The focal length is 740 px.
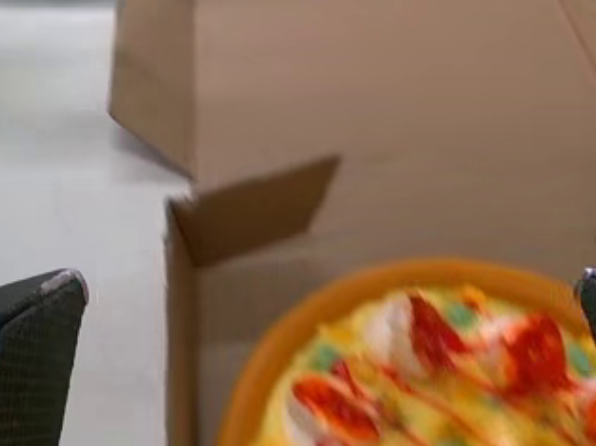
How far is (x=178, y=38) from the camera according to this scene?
0.369 metres

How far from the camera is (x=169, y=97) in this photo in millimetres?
341

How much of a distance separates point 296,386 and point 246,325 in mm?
52

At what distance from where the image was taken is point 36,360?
0.082m

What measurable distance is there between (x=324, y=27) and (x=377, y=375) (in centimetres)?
21.9

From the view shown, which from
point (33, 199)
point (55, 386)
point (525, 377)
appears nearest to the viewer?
point (55, 386)

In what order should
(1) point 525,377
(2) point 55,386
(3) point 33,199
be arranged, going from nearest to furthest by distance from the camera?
1. (2) point 55,386
2. (1) point 525,377
3. (3) point 33,199

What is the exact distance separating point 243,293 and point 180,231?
1.60 inches

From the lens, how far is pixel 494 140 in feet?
1.179

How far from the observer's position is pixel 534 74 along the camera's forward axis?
1.277ft

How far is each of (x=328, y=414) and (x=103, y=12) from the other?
0.263 metres

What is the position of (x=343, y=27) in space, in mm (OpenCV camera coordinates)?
(24, -105, 400)

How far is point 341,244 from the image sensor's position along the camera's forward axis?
12.40 inches

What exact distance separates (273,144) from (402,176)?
0.200ft

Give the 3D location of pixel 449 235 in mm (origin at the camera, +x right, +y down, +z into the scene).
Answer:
(65, 5, 323)

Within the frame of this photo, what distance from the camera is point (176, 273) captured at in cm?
26.1

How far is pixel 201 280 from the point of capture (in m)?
0.290

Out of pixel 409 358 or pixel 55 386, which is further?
pixel 409 358

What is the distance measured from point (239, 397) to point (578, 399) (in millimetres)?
108

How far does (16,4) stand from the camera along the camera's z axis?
39.3 centimetres

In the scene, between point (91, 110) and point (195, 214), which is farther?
point (91, 110)

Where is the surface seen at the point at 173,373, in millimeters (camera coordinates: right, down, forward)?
(-40, 48, 238)

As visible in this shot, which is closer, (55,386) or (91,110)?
(55,386)
